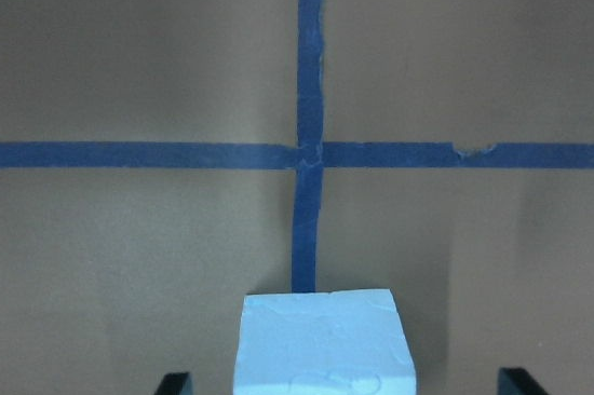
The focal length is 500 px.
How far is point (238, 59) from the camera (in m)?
0.18
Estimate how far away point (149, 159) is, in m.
0.19
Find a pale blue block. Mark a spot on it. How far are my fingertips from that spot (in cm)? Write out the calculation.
Where the fingertips would meet: pixel (341, 381), depth: about 16.0 cm
Pale blue block: pixel (325, 386), depth: about 15.5 cm
Forward = object depth - fingertip depth = 15.5 - 16.0 = -0.5 cm
Right of the fingertips: about -0.5 cm
Down from the fingertips: about 0.0 cm
Total distance = sqrt(forward^2 + right^2 + down^2) = sqrt((-0.5)^2 + (-0.5)^2 + 0.0^2) = 0.7 cm
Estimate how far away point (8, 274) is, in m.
0.21
